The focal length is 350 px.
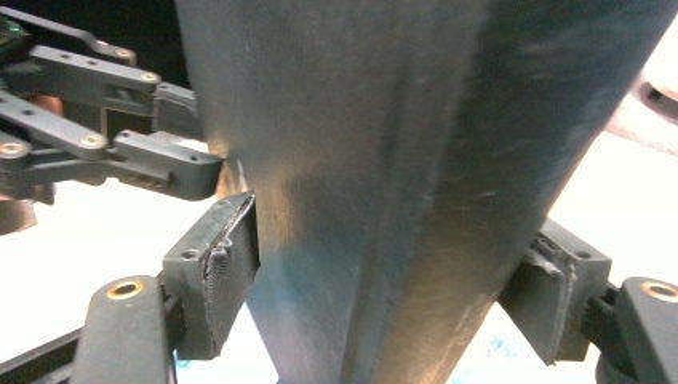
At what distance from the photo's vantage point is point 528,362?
0.215 m

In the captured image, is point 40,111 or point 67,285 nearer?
point 40,111

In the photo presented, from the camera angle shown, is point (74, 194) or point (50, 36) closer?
point (50, 36)

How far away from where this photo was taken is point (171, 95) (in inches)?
6.55

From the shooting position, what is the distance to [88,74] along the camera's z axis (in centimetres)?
15.8

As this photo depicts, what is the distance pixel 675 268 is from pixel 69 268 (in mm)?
478

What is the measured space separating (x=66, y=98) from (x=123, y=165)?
0.065 m

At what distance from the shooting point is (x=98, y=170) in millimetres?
129

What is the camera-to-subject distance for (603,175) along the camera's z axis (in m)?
0.339

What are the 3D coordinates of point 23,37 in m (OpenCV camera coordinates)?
(-0.136, -0.067, 0.149)

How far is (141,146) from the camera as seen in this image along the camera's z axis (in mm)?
131

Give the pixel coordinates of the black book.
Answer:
[384, 120]

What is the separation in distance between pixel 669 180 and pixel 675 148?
133.5 cm

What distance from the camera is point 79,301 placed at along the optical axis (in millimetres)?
262

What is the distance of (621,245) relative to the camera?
10.89 inches

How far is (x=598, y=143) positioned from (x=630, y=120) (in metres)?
1.419

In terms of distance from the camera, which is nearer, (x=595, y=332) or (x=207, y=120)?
(x=595, y=332)

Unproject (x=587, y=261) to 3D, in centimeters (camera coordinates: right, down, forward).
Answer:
(4.5, 1.2, 6.2)
